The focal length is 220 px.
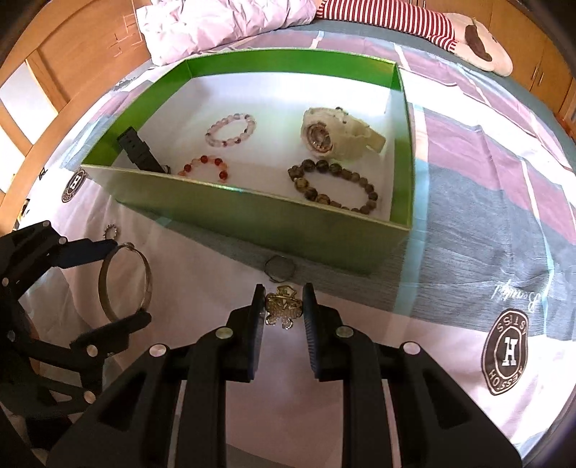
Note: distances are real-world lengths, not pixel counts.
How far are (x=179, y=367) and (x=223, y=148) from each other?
206 mm

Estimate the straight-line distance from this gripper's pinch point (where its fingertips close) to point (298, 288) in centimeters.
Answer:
1.8

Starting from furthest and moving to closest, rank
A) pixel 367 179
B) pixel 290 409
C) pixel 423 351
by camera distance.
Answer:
pixel 367 179 → pixel 290 409 → pixel 423 351

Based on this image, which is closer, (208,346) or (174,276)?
(208,346)

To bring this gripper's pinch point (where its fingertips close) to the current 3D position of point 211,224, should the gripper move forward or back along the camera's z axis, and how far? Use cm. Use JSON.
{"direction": "forward", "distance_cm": 2.5}

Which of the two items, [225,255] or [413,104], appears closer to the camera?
[225,255]

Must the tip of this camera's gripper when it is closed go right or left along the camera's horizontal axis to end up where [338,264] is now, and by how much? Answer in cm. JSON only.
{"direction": "right", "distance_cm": 3.4}

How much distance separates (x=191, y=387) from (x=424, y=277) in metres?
0.158

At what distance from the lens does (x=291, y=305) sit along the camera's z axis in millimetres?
117

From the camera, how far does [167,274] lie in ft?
0.522

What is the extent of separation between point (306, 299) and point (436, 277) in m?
0.108

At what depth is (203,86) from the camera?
0.251m

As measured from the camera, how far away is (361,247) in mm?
109

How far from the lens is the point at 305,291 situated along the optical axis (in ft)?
0.374

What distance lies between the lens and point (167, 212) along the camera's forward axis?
16.5cm

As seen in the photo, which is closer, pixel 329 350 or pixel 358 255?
pixel 329 350

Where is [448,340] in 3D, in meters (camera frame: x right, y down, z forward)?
(0.119, 0.077, 0.115)

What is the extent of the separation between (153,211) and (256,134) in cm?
13.1

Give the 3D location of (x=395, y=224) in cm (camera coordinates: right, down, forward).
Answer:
(4.6, -0.4, 8.3)

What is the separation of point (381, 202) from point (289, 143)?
106mm

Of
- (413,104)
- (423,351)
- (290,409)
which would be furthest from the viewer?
(413,104)

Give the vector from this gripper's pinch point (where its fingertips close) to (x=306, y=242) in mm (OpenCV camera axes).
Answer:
(12, -32, -3)

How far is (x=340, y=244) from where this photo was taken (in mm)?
115

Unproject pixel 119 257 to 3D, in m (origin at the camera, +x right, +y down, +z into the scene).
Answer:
(-0.134, 0.018, 0.143)

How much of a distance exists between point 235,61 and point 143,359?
299mm

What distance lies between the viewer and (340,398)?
0.111m

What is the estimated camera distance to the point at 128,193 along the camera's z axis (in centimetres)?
15.8
